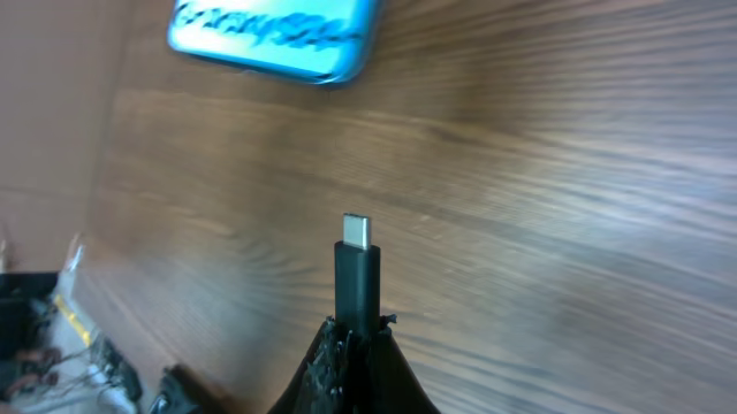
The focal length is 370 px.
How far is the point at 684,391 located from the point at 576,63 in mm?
219

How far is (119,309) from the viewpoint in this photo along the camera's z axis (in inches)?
24.13

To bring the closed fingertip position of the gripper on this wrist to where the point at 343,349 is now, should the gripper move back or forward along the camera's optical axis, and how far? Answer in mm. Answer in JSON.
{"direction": "back", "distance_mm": 19}

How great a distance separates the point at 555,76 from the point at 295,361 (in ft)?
1.155

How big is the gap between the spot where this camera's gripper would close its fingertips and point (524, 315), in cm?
21.3

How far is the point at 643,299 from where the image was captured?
9.10 inches

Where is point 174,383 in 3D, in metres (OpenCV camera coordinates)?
(-0.242, 0.227, 0.470)

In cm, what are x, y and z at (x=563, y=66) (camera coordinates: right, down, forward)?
(14.5, -10.2, 27.2)

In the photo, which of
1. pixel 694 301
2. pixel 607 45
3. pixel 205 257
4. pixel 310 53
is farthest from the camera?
pixel 205 257

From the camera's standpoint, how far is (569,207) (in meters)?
0.260

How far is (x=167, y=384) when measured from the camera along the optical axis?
0.477 metres

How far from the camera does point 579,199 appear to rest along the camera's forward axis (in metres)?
0.257

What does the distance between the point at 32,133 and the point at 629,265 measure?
0.868 m

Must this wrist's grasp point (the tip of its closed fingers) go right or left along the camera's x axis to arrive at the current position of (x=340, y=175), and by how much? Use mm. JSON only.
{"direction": "left", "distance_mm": 25}

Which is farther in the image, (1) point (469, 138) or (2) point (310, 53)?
(1) point (469, 138)

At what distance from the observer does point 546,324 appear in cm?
26.0

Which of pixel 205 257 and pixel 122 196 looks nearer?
pixel 205 257

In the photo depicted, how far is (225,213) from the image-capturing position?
1.571 ft

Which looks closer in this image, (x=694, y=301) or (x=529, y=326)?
(x=694, y=301)

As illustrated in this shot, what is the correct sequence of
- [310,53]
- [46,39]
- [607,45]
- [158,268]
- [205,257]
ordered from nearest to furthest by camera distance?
[310,53]
[607,45]
[205,257]
[158,268]
[46,39]

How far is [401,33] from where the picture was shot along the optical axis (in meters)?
0.355

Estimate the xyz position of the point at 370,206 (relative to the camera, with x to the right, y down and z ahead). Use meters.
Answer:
(0.005, 0.001, 0.354)

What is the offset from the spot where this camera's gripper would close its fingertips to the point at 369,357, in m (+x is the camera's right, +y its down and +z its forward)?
(0.001, -0.004, -0.018)

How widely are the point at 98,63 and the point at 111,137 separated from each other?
13.7 cm

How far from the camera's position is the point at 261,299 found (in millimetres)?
424

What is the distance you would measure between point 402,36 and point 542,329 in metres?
0.281

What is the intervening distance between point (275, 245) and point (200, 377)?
0.692ft
